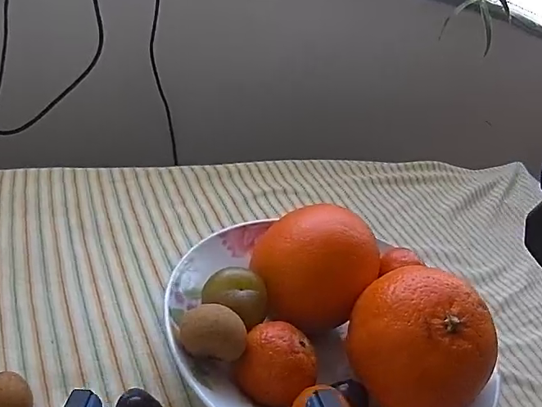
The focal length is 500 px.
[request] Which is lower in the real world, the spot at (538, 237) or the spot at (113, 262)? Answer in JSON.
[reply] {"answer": "spot at (113, 262)"}
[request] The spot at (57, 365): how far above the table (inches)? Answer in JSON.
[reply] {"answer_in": 0.0}
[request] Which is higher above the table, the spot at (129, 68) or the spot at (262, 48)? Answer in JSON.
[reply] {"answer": "spot at (262, 48)"}
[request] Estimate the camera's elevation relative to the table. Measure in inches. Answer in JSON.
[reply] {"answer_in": 7.6}
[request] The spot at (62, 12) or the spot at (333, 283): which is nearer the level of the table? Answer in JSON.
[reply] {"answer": "spot at (333, 283)"}
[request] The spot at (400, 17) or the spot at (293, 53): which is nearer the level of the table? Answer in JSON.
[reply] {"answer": "spot at (293, 53)"}
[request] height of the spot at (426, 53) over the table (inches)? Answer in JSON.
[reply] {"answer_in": 3.6}
